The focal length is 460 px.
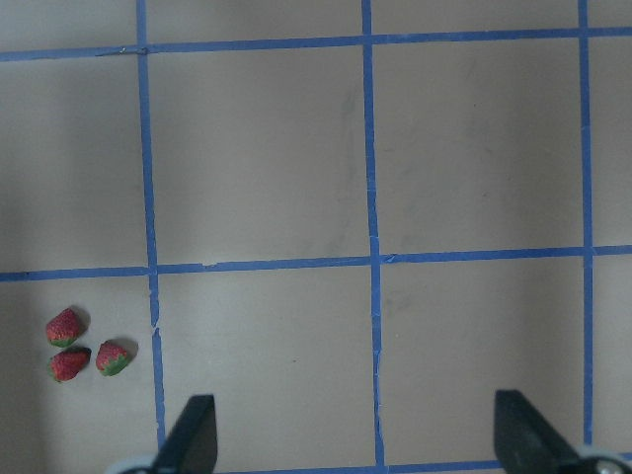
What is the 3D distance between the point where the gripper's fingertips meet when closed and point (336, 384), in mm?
367

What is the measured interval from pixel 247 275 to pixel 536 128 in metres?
0.355

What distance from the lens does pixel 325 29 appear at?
49.3 centimetres

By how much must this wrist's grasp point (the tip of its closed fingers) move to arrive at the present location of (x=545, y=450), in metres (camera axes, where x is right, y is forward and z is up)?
(0.044, -0.048, 0.005)

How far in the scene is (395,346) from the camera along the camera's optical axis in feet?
1.674

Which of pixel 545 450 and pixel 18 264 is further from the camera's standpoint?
pixel 18 264

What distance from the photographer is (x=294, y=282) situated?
0.506m

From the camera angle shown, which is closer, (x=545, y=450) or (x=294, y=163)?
(x=545, y=450)

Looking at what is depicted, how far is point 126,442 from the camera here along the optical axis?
1.682ft

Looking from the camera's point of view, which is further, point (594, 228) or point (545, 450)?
point (594, 228)

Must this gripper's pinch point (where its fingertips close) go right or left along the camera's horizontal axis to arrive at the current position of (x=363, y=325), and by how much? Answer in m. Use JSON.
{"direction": "right", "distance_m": 0.039}

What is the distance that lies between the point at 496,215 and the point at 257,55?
313 mm

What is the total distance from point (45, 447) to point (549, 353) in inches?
22.64

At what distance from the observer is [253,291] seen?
506 mm

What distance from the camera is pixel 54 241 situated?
0.501 m

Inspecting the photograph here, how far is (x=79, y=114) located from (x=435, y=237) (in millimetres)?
410

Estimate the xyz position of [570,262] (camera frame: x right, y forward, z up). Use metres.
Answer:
(0.280, 0.508, -0.026)

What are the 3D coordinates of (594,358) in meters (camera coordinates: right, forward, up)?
(0.312, 0.513, -0.135)

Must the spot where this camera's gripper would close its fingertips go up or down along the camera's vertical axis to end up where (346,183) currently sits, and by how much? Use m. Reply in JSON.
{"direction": "up", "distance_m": 0.118}

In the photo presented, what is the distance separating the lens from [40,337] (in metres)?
0.506

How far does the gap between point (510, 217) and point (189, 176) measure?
0.354 meters

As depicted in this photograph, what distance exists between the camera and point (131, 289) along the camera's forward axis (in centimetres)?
50.4

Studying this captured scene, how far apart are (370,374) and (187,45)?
411 mm

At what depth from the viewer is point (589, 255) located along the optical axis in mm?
507

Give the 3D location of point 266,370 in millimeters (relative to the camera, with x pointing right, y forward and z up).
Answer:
(-57, 510, -147)
